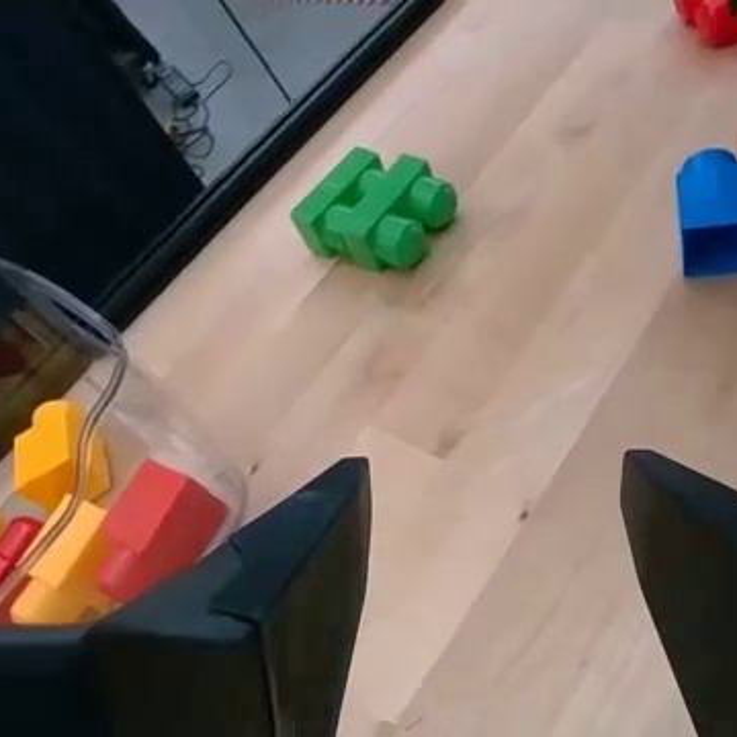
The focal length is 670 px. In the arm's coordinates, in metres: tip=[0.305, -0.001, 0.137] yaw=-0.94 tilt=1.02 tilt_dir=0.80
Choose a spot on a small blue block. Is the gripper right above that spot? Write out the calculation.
Small blue block: pixel (715, 181)
Where the gripper would land: (576, 690)
Error right in the picture ~ 0.093 m
Error up in the picture ~ 0.198 m
Picture right, in the arm's axes = (cos(yaw), sin(yaw)) = (cos(-0.94), sin(-0.94)) = (0.590, -0.808)
Picture up, in the arm's axes = (-sin(yaw), cos(yaw)) = (0.808, 0.590)
Move = error right * picture right + error up * picture up = 0.093 * (0.590, -0.808) + 0.198 * (0.808, 0.590) = (0.215, 0.042) m
Goal = tip + move = (0.305, -0.001) + (0.215, 0.042) = (0.520, 0.041) m
Distance to move = sqrt(0.215**2 + 0.042**2) = 0.219 m
Lined up (within 0.02 m)? 0.219 >= 0.02, so no
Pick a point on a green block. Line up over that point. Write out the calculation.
Green block: pixel (369, 213)
Where the gripper would land: (576, 690)
Error right in the picture ~ -0.078 m
Error up in the picture ~ 0.244 m
Picture right, in the arm's axes = (cos(yaw), sin(yaw)) = (cos(-0.94), sin(-0.94)) = (0.590, -0.808)
Picture up, in the arm's axes = (-sin(yaw), cos(yaw)) = (0.808, 0.590)
Move = error right * picture right + error up * picture up = -0.078 * (0.590, -0.808) + 0.244 * (0.808, 0.590) = (0.151, 0.207) m
Goal = tip + move = (0.305, -0.001) + (0.151, 0.207) = (0.456, 0.206) m
Distance to move = sqrt(0.151**2 + 0.207**2) = 0.256 m
Lined up before moving (within 0.02 m)? 0.256 >= 0.02, so no
